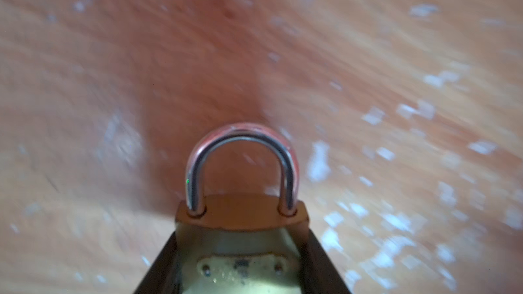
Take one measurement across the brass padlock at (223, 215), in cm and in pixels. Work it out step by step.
True size ≈ 4.7 cm
Opposite edges: (176, 214), (308, 217)
Size in the image = sqrt((308 - 176)^2 + (217 - 214)^2) = 132 px
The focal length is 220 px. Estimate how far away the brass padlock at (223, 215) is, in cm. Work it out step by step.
Depth = focal length * true size / size in the image = 220 * 4.7 / 132 = 7.8 cm
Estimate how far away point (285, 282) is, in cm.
7.8
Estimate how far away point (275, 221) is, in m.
0.08
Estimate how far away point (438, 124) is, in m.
0.12
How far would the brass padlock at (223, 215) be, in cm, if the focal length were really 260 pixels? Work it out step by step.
Depth = focal length * true size / size in the image = 260 * 4.7 / 132 = 9.3 cm
